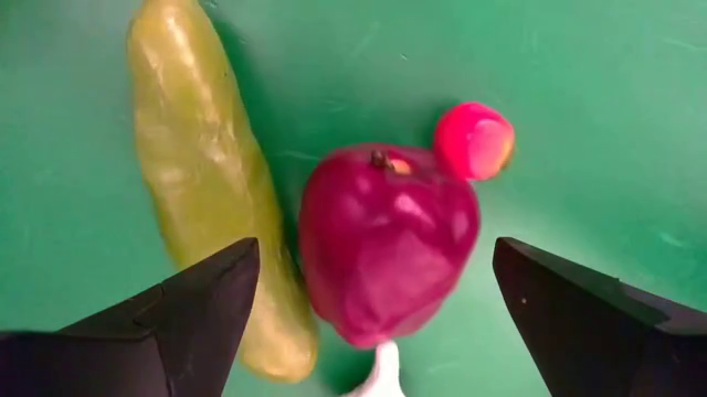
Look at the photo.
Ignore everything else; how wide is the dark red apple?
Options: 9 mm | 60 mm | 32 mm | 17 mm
60 mm
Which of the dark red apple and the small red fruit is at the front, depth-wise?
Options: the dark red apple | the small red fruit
the dark red apple
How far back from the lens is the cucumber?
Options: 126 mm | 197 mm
126 mm
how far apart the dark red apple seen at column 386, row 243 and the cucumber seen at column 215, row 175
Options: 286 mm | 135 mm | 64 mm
64 mm
